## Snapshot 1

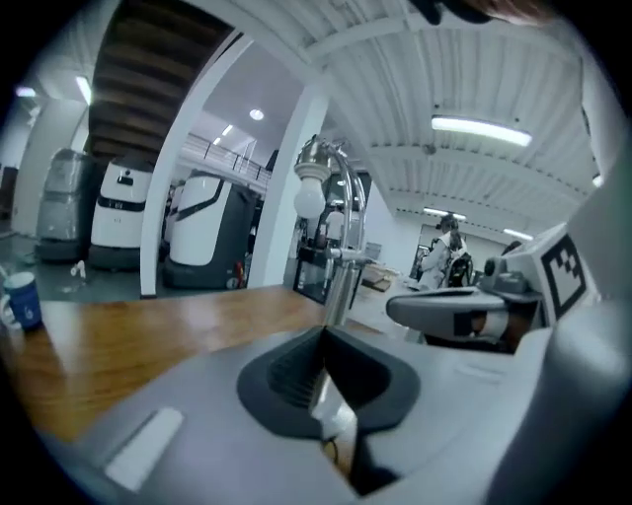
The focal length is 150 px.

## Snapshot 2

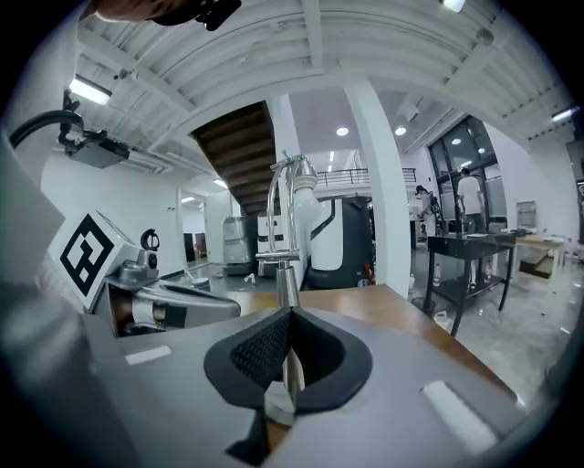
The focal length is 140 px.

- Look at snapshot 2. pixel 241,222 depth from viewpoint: 88.1 inches
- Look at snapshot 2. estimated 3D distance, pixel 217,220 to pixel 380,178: 139.7 inches
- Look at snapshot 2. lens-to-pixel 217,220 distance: 130.2 inches
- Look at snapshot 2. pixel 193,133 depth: 59.6 inches
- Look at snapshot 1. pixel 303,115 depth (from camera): 39.8 inches
